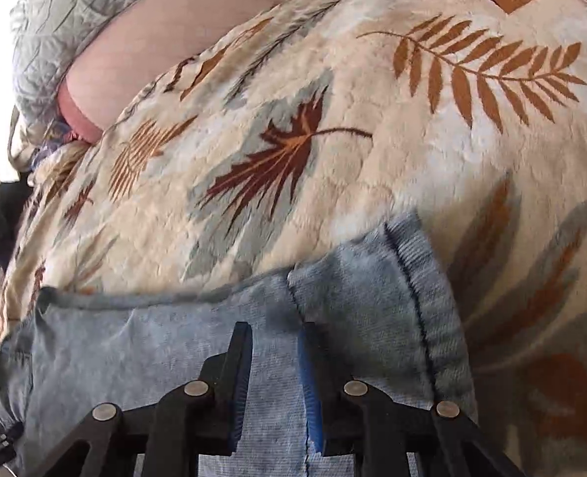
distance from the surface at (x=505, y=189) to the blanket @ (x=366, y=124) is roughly 9.0cm
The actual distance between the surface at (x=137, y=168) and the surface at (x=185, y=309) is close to 23.0cm.
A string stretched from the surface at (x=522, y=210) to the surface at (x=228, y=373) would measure 13.3cm.
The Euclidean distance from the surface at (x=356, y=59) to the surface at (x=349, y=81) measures 2.7cm.
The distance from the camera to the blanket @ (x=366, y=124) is 17.0cm.
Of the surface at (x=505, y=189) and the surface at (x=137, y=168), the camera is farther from the surface at (x=137, y=168).
